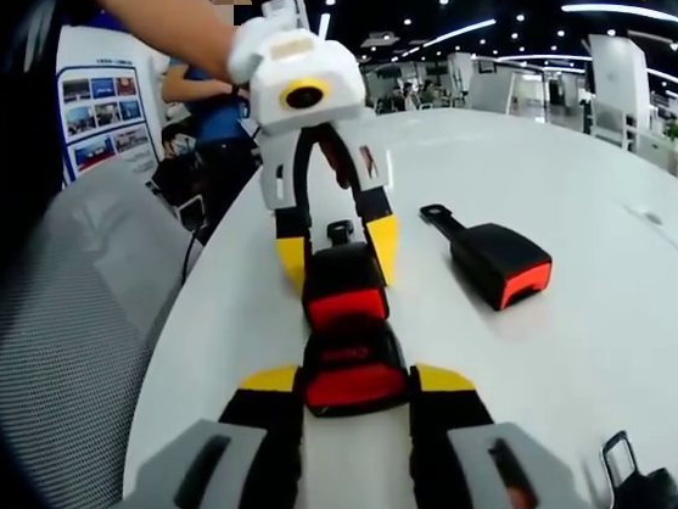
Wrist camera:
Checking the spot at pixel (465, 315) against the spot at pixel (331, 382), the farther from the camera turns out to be the spot at pixel (465, 315).
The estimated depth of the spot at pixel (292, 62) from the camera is 11.5 cm.
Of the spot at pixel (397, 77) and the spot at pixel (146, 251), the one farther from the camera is the spot at pixel (397, 77).
